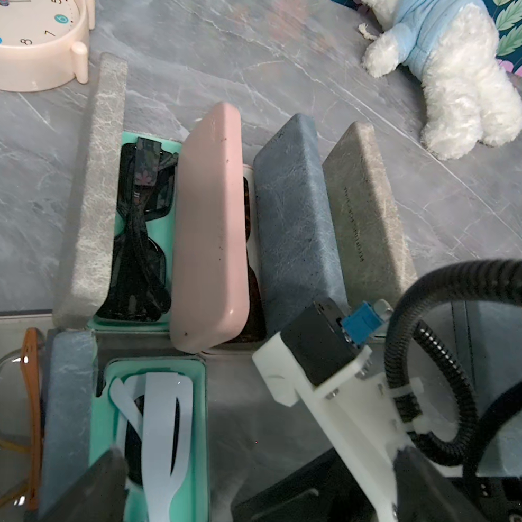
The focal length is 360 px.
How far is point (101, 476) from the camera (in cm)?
7.7
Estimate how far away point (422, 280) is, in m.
0.098
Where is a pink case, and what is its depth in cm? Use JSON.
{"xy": [208, 313], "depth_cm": 20.5}
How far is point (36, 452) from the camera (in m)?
0.194
